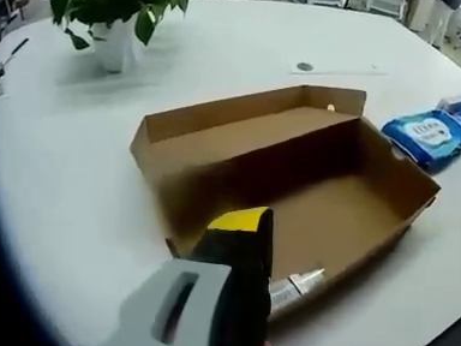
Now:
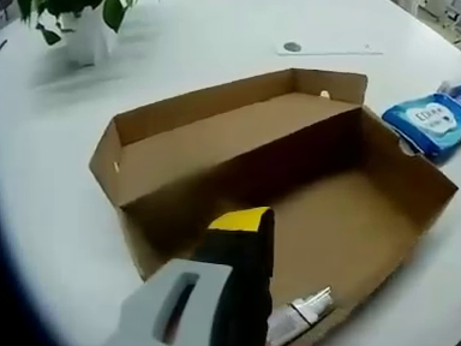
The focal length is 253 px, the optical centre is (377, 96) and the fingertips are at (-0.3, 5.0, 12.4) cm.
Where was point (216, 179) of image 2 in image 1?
[235, 171]
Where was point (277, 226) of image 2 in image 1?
[276, 223]
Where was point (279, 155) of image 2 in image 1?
[287, 155]
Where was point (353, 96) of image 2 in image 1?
[353, 109]
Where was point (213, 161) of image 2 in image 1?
[233, 156]
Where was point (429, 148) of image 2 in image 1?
[422, 157]
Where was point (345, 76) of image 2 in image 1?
[346, 91]
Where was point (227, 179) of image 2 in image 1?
[243, 172]
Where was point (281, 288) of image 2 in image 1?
[282, 266]
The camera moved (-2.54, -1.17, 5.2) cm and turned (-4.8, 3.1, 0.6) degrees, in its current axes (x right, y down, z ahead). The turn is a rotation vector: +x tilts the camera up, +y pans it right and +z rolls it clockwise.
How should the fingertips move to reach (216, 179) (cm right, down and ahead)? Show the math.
In image 1: (235, 171)
Lens distortion: too large to triangulate
Estimated depth ≈ 18.1 cm
Right of the camera ≈ -14.1 cm
Down from the camera ≈ 7.3 cm
Offset = (right, down, depth) - fingertips = (-14.1, 7.3, 18.1) - (-0.3, 5.0, 12.4) = (-13.8, 2.3, 5.7) cm
Between the fingers? no
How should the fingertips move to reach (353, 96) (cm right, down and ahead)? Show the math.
In image 1: (353, 109)
Lens distortion: small
Corrected for the turn = (353, 109) rotated by (4.8, -3.1, -0.6) degrees = (339, 88)
Disparity in x = 339 - 353 = -14 px
Pixels from centre = 339 - 377 = -38 px
Depth = (focal length * move right - pixels from centre * move ahead) / disparity = (253 * (-2.54) - (-38) * 5.2) / (-14) = (-642.62 - (-197.6)) / (-14) = -445.02 / (-14) = 31.8 cm
Right of the camera = (x - centre x) * depth / focal length = (353 - 377) * 31.8 / 253 = -3.0 cm
Down from the camera = (y - centre y) * depth / focal length = (96 - 96) * 31.8 / 253 = 0.0 cm
Offset = (right, down, depth) - fingertips = (-3.0, 0.0, 31.8) - (-0.3, 5.0, 12.4) = (-2.7, -5.0, 19.4) cm
Between the fingers? no
